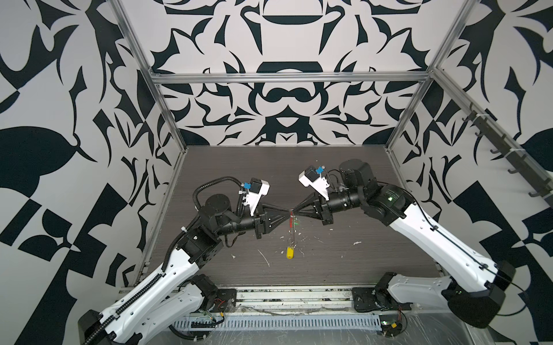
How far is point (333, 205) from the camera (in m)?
0.552
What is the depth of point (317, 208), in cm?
56.7
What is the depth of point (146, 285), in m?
0.437
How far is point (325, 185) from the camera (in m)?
0.560
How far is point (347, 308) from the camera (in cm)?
73.5
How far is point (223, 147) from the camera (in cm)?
125.4
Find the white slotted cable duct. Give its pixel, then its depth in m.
(346, 321), 0.717 m
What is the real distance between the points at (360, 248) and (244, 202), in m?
0.563
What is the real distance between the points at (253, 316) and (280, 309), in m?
0.094
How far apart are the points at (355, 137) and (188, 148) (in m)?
0.949
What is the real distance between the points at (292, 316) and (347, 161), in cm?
55.7
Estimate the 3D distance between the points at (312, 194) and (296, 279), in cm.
39.9
